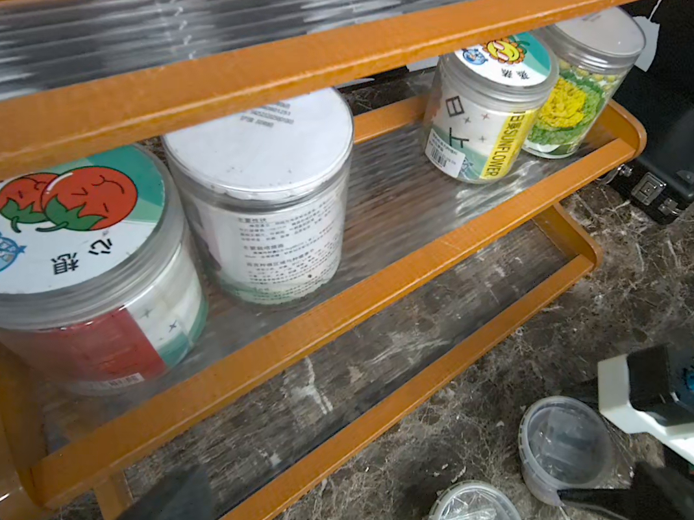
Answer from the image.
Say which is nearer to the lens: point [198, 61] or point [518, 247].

point [198, 61]

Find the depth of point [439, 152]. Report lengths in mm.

325

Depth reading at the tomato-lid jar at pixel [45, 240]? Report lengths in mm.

181

